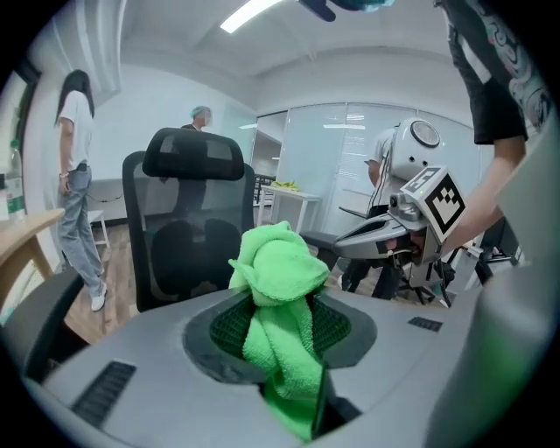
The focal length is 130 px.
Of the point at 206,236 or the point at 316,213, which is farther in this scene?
the point at 316,213

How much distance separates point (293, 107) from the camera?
2122 millimetres

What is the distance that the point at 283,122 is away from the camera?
97.28 inches

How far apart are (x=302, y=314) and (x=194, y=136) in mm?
601

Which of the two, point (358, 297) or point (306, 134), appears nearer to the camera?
point (358, 297)

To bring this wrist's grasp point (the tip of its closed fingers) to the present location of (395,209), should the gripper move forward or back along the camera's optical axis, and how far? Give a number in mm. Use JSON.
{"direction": "forward", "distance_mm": 60}

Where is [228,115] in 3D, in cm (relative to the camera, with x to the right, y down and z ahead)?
(-104.1, -219.2, 221.3)

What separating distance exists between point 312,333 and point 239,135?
3329 mm

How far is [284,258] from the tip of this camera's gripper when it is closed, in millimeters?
27

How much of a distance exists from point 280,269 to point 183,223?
44.7cm

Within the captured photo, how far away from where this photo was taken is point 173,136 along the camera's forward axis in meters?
0.338

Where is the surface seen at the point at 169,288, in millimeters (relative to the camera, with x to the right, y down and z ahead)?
(-364, 225, 334)

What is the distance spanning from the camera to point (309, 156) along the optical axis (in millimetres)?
2195

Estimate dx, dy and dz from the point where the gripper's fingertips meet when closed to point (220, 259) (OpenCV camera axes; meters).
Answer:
(-0.228, 0.091, 0.349)

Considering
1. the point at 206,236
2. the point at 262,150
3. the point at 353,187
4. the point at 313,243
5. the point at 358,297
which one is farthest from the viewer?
the point at 262,150

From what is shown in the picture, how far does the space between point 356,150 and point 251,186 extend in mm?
1971

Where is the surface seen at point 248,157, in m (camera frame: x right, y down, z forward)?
(-0.746, -1.531, 2.969)

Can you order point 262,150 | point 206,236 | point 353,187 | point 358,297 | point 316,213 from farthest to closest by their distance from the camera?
1. point 262,150
2. point 316,213
3. point 353,187
4. point 206,236
5. point 358,297

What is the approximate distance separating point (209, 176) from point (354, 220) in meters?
2.073

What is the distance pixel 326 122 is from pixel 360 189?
128.1cm

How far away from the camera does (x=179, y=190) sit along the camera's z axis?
1.311ft

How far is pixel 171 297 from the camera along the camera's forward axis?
34.2cm

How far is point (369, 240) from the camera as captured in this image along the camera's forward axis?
0.149 metres

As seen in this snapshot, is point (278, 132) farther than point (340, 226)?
Yes

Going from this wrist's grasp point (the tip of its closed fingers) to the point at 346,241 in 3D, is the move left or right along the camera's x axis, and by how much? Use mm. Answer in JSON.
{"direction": "right", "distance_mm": 89}

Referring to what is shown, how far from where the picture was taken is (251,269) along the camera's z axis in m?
0.093

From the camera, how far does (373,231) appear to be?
16.5 centimetres
